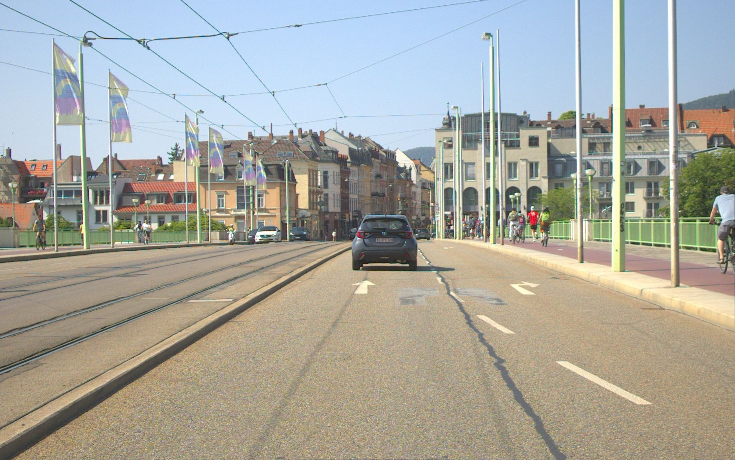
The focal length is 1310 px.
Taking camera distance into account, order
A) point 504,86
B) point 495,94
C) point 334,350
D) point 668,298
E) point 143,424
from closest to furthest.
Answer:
point 143,424 < point 334,350 < point 668,298 < point 504,86 < point 495,94

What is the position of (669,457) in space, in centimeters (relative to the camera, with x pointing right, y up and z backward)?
(191, -145, -823)

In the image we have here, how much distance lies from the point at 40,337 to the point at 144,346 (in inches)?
80.3

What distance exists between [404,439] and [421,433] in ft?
0.84

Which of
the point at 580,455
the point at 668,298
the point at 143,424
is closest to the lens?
the point at 580,455

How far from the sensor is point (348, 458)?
8.21 m

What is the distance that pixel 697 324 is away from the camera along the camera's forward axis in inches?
699

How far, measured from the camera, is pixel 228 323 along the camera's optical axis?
1716cm

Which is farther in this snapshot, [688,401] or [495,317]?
[495,317]

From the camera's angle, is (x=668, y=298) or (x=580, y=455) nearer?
(x=580, y=455)

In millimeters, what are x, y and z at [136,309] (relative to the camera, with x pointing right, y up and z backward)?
(-3427, -1256, -19629)

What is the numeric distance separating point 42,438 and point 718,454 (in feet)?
14.3

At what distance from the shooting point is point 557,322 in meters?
18.2

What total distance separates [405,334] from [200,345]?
2.75 metres

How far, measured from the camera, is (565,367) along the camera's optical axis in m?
13.0

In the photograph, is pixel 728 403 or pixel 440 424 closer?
pixel 440 424

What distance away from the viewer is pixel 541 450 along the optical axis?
845 cm

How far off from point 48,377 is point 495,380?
3990 mm

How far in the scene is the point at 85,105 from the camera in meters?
62.0

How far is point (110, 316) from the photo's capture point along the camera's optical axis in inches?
727

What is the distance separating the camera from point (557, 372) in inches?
496

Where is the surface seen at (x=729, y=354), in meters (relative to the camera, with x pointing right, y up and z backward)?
(3.95, -1.38, -14.20)

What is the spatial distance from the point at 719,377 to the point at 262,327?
22.5 ft
